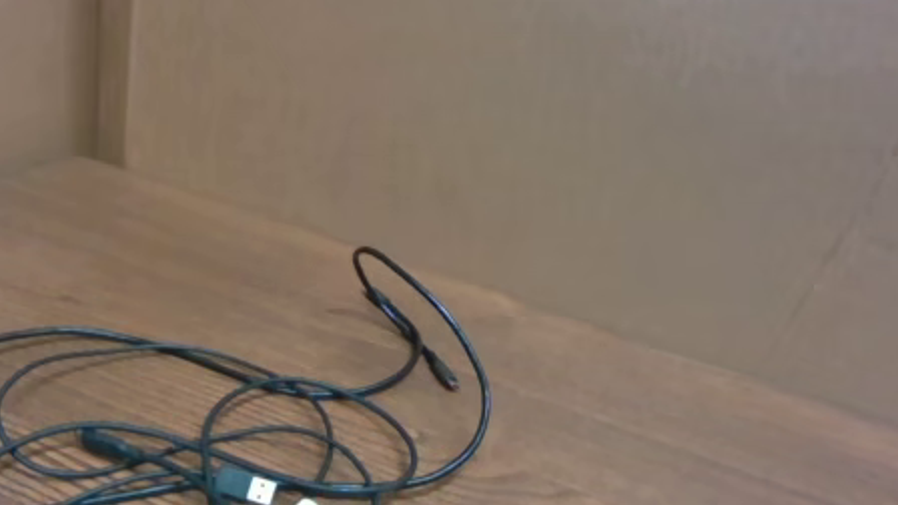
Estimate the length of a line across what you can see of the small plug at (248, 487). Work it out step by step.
True size ≈ 3.2 cm
Edges: (214, 475), (273, 497)
Size in the image = sqrt((273 - 214)^2 + (497 - 475)^2) = 63 px
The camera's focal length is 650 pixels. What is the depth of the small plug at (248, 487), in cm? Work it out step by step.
Depth = focal length * true size / size in the image = 650 * 3.2 / 63 = 33.0 cm
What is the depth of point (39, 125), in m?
0.681
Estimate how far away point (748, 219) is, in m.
0.534
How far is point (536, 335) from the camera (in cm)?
56.9
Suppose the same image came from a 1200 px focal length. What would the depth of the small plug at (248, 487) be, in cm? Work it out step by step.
Depth = focal length * true size / size in the image = 1200 * 3.2 / 63 = 61.0 cm
